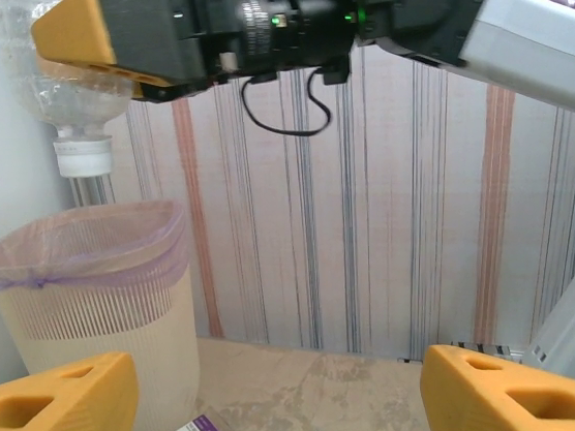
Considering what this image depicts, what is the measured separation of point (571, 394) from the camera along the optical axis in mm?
69

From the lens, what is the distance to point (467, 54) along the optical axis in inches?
10.39

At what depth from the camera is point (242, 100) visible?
27.30 inches

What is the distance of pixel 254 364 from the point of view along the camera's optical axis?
28.09 inches

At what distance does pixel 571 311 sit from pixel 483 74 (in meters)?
0.223

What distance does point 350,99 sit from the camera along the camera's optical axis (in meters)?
0.649

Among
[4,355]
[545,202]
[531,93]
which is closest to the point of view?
[531,93]

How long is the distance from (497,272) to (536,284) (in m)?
0.060

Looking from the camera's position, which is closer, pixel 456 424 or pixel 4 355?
pixel 456 424

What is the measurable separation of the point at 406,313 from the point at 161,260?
1.516 ft

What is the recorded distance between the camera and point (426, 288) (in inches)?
28.03

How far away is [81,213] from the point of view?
0.661 m

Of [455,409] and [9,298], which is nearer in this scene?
[455,409]

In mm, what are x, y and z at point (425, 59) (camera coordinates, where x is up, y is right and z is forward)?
(107, 94, 279)

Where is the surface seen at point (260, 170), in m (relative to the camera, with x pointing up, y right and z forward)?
(0.082, -0.050, 0.729)

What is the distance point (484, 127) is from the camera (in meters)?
0.608

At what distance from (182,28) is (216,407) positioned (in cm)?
57.8

